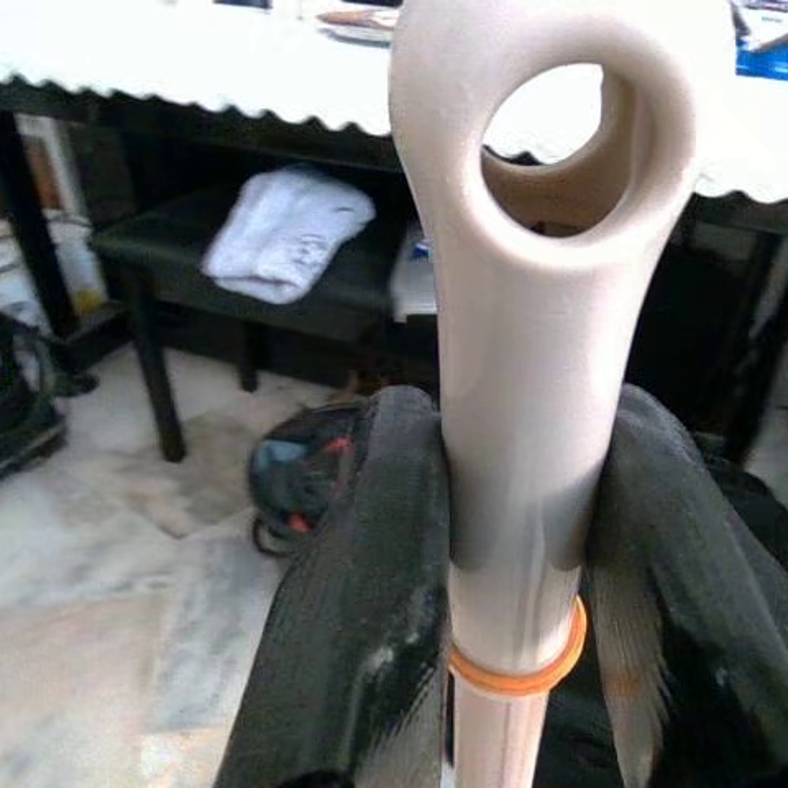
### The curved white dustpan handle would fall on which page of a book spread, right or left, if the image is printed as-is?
right

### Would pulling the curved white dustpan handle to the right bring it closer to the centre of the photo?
no

